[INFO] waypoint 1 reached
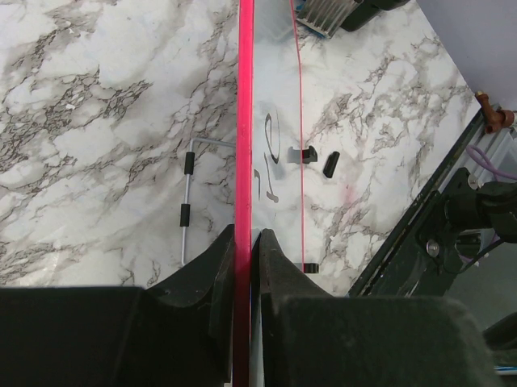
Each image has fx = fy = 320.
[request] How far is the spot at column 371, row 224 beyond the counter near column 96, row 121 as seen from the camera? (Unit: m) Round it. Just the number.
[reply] 0.15
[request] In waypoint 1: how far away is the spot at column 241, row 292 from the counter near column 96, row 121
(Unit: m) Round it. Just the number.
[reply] 0.31
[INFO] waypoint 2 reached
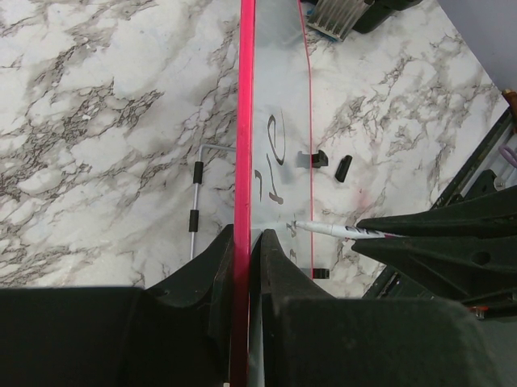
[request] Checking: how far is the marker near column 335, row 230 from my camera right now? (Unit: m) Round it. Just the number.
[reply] 0.23
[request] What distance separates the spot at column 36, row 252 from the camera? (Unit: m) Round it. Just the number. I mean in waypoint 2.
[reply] 0.31
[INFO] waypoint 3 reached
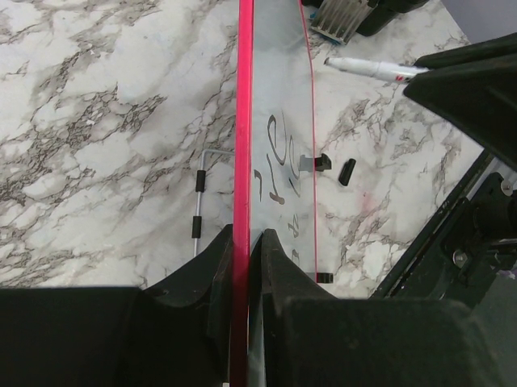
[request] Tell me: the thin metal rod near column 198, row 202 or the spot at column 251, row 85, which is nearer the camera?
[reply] spot at column 251, row 85
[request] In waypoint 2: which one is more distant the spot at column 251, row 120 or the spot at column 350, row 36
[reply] spot at column 350, row 36
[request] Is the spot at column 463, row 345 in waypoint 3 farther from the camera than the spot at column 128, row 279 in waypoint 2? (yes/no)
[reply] No.
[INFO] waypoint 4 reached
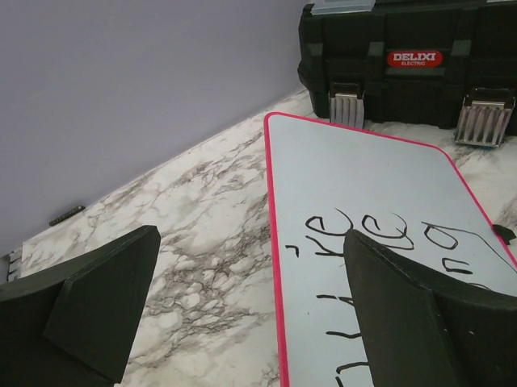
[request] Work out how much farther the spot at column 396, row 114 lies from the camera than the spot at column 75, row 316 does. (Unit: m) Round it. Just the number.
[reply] 0.50
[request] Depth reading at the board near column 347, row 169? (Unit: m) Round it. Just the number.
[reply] 0.40
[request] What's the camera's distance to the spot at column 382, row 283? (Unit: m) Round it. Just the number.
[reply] 0.10
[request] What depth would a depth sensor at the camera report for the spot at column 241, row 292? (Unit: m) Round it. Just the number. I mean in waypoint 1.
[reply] 0.11
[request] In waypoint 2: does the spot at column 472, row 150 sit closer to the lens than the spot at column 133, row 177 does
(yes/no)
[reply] No.
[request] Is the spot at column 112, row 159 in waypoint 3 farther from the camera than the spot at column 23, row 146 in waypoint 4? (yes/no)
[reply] No.
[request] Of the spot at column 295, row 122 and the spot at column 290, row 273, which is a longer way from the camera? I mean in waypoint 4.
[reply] spot at column 295, row 122
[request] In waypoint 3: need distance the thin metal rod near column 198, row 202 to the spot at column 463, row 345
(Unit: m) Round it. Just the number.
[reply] 0.36
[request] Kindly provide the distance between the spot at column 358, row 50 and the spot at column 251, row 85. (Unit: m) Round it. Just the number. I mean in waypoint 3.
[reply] 0.45
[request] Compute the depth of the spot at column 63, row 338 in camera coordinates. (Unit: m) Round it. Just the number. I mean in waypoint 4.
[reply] 0.08
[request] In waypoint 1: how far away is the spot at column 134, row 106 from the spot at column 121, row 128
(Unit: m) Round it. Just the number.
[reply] 0.03
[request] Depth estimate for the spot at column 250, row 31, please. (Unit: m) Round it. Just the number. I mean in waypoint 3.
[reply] 0.13
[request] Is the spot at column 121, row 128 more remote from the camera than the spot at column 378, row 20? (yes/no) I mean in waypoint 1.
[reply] No.
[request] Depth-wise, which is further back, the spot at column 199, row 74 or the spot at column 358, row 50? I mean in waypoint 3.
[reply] spot at column 358, row 50
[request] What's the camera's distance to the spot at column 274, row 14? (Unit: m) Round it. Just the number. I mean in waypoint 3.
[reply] 0.19
